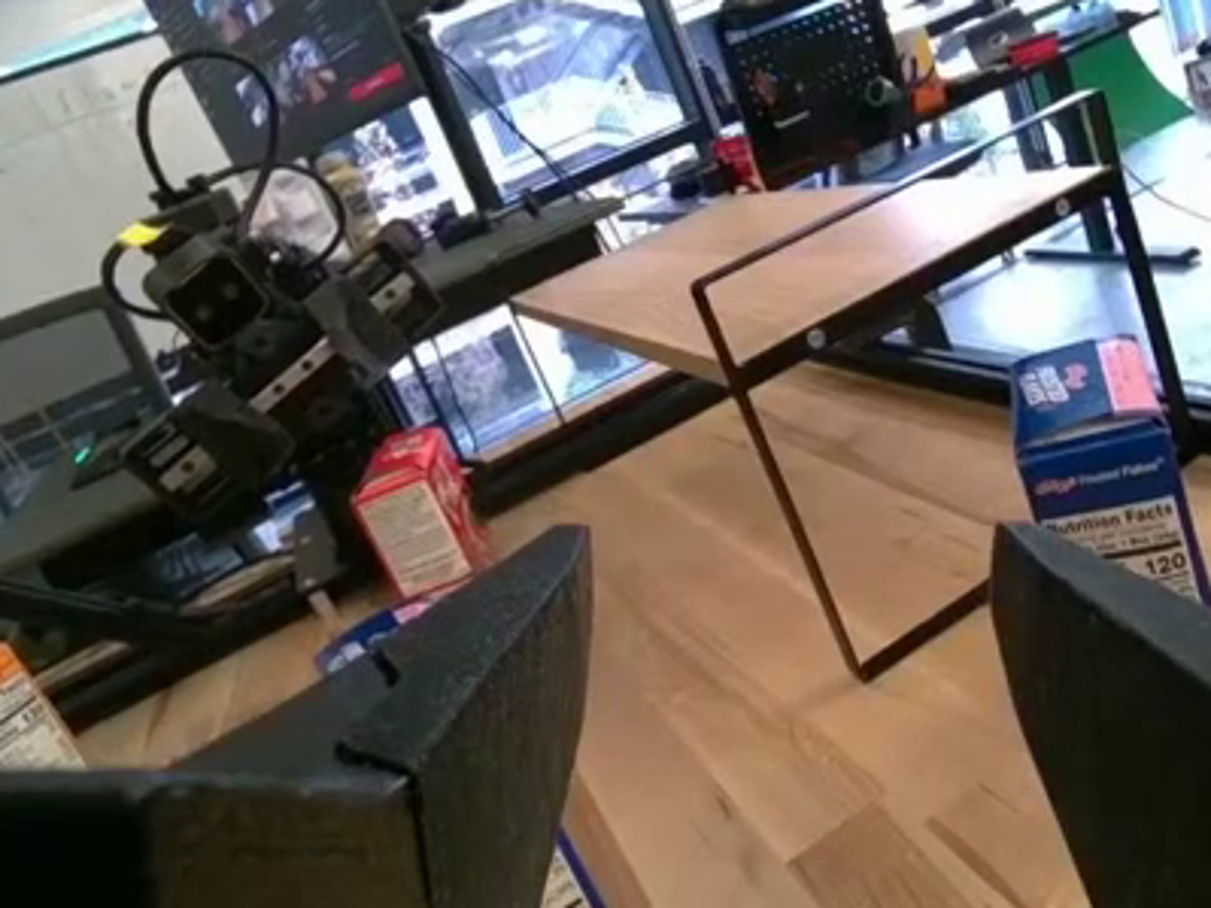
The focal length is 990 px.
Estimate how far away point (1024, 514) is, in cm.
47.9
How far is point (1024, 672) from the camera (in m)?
0.10
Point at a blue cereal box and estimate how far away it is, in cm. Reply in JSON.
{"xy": [1094, 438], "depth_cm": 27.2}
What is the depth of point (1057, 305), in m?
3.06
